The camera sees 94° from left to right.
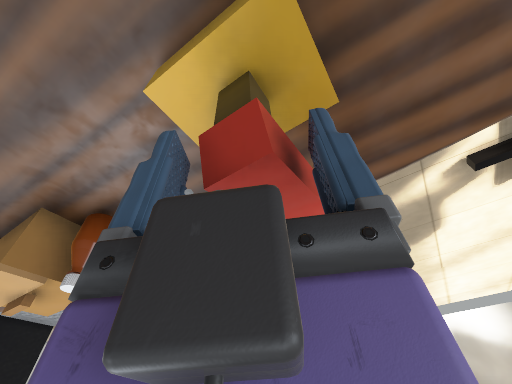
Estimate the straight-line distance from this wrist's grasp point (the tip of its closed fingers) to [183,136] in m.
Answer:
0.15

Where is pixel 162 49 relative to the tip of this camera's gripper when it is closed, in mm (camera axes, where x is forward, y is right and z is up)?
(63, -77, 95)

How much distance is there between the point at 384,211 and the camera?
73 mm

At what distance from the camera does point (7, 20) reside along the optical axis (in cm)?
19.8

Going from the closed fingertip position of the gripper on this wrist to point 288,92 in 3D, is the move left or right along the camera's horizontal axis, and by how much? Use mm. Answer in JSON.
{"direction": "right", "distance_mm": 34}

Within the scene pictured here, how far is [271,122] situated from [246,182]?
0.128ft

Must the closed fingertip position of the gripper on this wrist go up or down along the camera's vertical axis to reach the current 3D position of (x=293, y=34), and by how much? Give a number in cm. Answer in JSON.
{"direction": "up", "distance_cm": 7.7}

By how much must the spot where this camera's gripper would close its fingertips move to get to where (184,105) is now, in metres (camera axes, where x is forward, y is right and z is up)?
(0.050, -0.054, 0.039)

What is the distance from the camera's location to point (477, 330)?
10.139 ft

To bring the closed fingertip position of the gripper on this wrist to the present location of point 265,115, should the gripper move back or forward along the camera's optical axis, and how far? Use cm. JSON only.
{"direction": "back", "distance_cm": 1.9}

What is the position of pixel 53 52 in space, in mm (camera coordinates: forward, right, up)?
(215, -181, 125)

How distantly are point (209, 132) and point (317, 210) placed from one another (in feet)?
0.33

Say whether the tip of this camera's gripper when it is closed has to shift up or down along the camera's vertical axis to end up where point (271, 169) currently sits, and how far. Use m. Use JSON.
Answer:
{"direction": "down", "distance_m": 0.022}

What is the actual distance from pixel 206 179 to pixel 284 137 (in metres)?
0.06

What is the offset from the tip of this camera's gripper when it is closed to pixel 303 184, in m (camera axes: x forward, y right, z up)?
(-0.006, 0.037, -0.029)

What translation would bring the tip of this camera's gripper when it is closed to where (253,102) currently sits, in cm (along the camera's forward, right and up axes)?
(-1.9, 0.6, 1.6)

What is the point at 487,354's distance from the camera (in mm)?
2930

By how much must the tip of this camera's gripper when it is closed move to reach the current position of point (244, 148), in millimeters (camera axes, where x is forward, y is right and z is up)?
(-28, 1, -11)

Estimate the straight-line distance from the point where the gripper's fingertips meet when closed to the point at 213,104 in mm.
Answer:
71

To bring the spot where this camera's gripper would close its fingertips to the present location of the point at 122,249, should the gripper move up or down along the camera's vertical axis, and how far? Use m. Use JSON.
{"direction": "down", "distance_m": 0.052}
